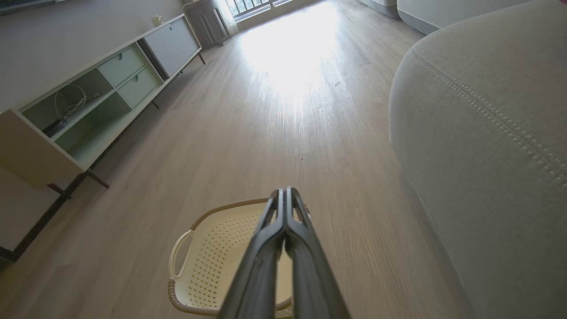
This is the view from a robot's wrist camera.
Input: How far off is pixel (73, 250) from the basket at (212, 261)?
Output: 31.8 in
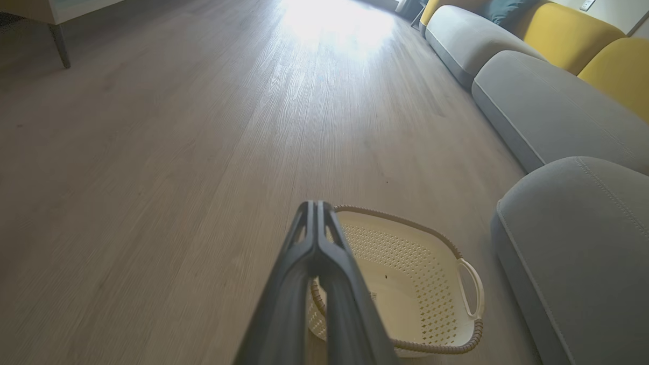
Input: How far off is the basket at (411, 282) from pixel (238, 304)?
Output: 14.7 in
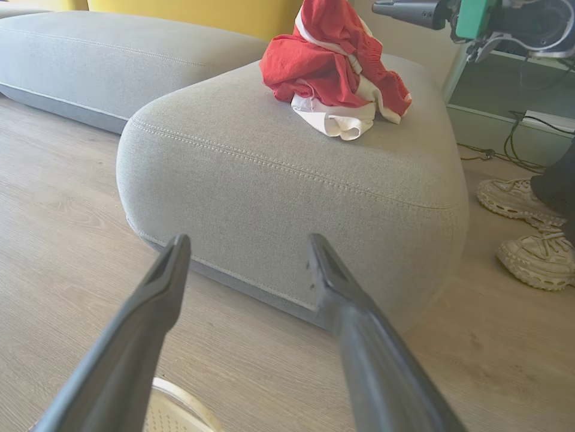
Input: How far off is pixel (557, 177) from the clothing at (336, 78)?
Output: 35.3 in
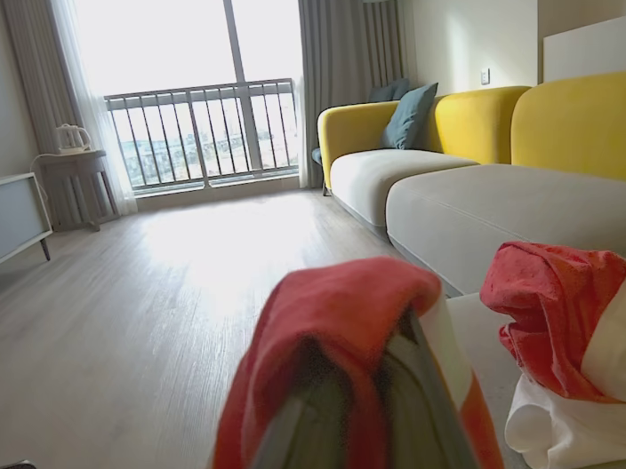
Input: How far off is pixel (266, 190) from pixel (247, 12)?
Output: 59.0 in
